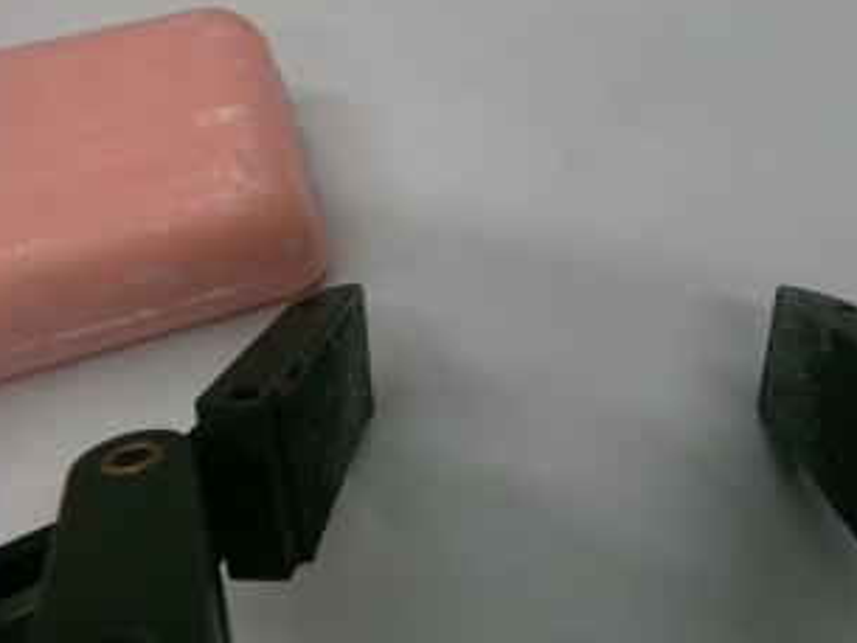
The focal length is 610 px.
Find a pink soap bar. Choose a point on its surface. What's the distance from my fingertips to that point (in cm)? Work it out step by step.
Where the fingertips would meet: pixel (564, 341), depth ~ 11.2 cm
Pink soap bar: pixel (122, 220), depth ~ 8.9 cm
Forward = object depth - fingertip depth = 8.9 - 11.2 = -2.3 cm
Right of the fingertips ~ -6.7 cm
Down from the fingertips ~ -1.9 cm
Straight-line distance = sqrt(forward**2 + right**2 + down**2) = sqrt((-2.3)**2 + (-6.7)**2 + (-1.9)**2) = 7.3 cm
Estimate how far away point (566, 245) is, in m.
0.123
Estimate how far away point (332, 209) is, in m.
0.125
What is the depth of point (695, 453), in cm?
10.5
